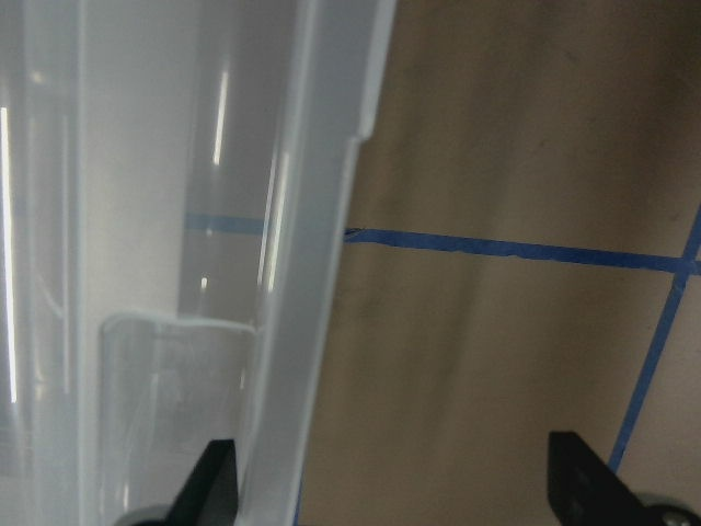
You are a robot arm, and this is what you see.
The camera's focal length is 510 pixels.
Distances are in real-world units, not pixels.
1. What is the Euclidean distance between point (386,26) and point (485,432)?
Point (485,432) lies at a distance from point (386,26) of about 0.277 m.
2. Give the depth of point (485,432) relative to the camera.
Point (485,432) sits 0.368 m from the camera.
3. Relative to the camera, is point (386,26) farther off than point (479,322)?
no
